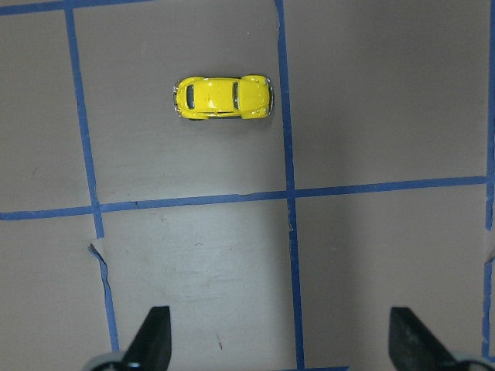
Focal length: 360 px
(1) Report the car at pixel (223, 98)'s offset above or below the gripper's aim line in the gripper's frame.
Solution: up by 12.7 cm
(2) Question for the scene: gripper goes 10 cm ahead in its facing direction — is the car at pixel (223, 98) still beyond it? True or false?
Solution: true
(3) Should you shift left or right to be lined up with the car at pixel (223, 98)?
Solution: left
